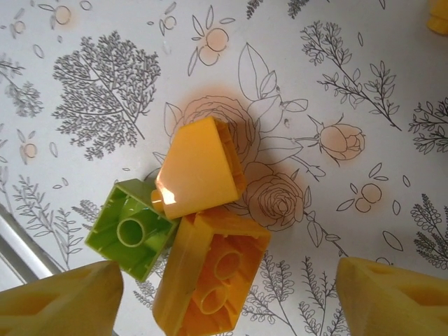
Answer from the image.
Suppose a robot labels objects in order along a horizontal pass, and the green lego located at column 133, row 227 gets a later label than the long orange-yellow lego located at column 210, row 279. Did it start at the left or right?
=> right
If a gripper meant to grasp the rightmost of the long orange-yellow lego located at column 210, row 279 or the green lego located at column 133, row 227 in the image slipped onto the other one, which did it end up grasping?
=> the green lego
